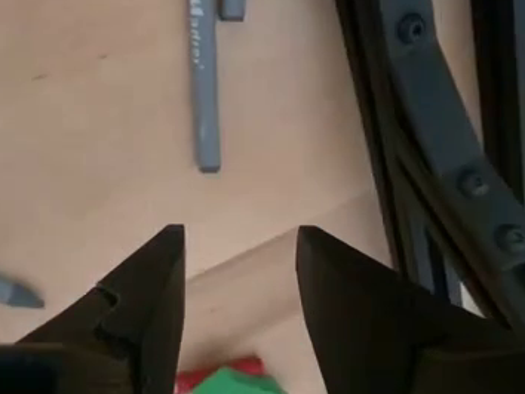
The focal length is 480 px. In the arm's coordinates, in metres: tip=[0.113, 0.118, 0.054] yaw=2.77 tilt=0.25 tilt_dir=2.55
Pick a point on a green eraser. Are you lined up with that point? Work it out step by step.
Green eraser: pixel (238, 390)
Going straight down, the gripper lands at: (183, 140)
Error right in the picture: about 0.021 m
Error up in the picture: about -0.117 m
Picture right, in the arm's axes = (cos(yaw), sin(yaw)) = (cos(2.77), sin(2.77)) = (-0.932, 0.363)
Picture up, in the arm's axes = (-sin(yaw), cos(yaw)) = (-0.363, -0.932)
Move = error right * picture right + error up * picture up = 0.021 * (-0.932, 0.363) + (-0.117) * (-0.363, -0.932) = (0.023, 0.117) m
Target = tip + move = (0.113, 0.118) + (0.023, 0.117) = (0.136, 0.235) m
Length of the move = sqrt(0.023^2 + 0.117^2) = 0.119 m
Lined up (within 0.02 m)? 0.119 >= 0.02, so no
